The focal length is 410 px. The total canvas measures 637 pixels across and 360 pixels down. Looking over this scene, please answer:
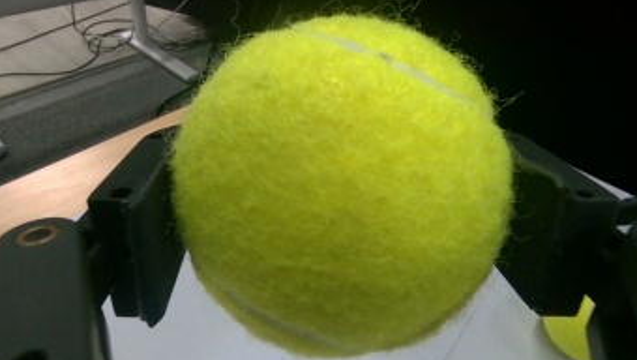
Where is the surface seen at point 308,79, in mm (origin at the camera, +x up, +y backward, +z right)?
(17, -68, -2)

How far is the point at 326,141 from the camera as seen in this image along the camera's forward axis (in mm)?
66

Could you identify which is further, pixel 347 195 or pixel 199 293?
pixel 199 293

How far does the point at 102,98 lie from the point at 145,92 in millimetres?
163

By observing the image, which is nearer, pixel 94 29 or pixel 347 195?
pixel 347 195

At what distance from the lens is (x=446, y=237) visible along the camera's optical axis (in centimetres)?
6.9

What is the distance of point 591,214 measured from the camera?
0.079 meters

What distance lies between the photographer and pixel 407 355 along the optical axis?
0.298 m

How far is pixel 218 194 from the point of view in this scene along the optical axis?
0.243ft

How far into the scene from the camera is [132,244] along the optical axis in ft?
0.250

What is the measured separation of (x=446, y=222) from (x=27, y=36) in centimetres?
232.5

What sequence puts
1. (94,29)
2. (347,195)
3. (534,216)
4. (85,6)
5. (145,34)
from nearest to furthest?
1. (347,195)
2. (534,216)
3. (145,34)
4. (94,29)
5. (85,6)

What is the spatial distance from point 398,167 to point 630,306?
47 millimetres

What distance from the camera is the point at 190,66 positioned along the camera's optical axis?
184.4cm

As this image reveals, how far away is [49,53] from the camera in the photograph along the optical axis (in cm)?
175.3

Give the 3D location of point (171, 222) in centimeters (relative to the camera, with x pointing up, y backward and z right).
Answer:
(-1.0, -9.1, -3.3)

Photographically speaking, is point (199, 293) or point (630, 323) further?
point (199, 293)

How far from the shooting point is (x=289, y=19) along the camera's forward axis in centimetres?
151.3

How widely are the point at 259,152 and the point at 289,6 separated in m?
1.553

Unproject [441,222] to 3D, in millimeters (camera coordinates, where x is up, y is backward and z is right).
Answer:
(-7, -68, 20)

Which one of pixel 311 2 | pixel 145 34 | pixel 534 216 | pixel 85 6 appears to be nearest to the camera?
pixel 534 216

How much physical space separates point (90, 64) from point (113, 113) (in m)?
0.402

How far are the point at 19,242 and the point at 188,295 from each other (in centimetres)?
25.3
